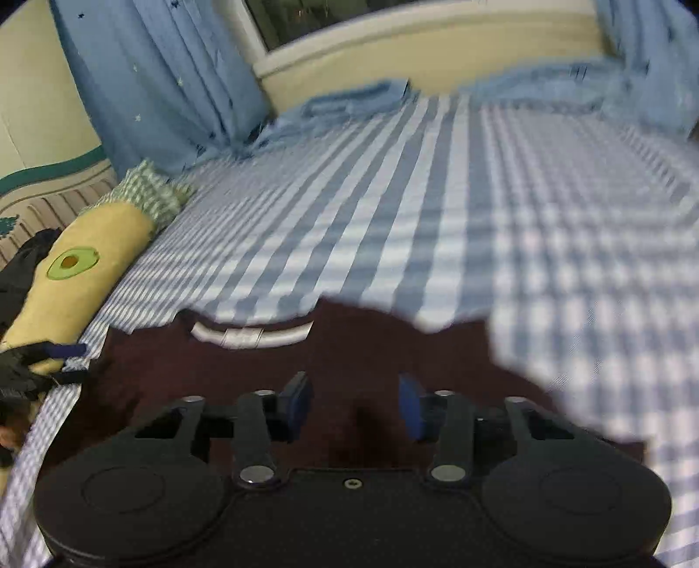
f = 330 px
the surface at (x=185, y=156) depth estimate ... 1.187 meters
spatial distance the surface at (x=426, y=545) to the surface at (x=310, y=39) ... 1.172 meters
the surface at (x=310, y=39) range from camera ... 0.794 meters
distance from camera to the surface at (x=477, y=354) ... 0.214 meters
